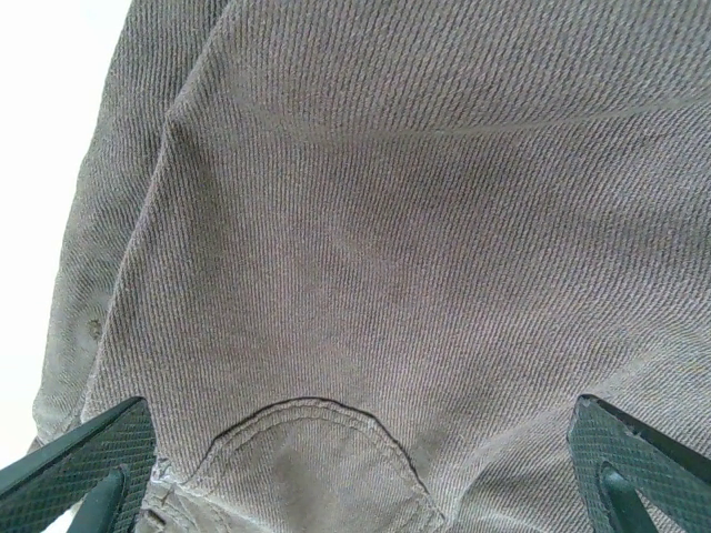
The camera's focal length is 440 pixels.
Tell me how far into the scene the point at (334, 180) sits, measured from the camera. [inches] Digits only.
4.9
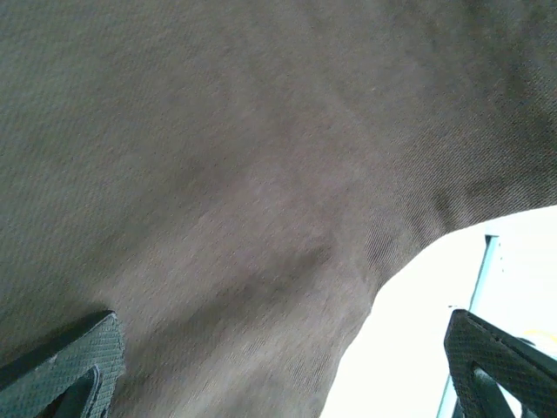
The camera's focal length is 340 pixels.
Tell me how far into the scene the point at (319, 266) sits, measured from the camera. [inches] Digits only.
6.7
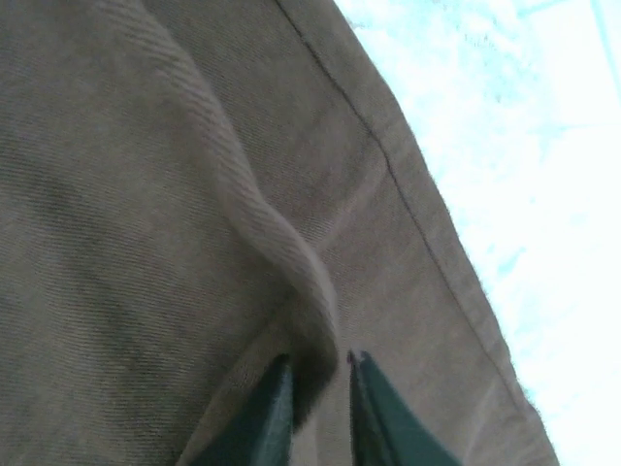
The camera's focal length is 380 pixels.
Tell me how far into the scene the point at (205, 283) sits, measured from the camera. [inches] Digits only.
5.7
